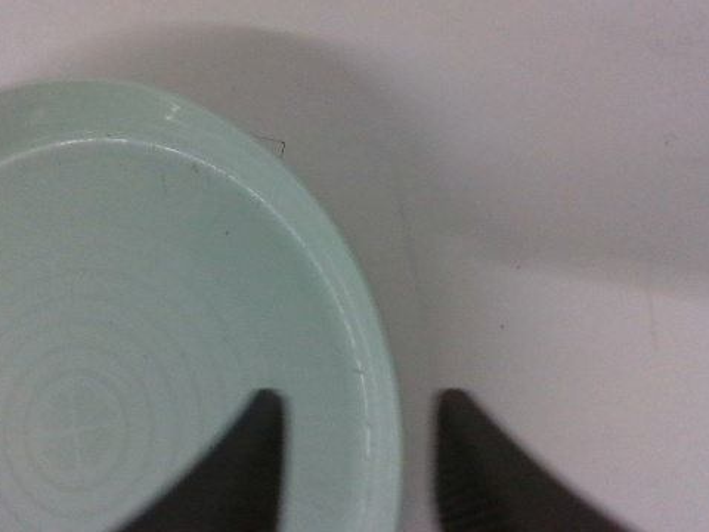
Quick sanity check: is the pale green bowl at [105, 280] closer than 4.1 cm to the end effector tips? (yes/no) No
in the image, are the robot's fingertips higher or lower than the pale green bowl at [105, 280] Lower
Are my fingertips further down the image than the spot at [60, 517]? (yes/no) No
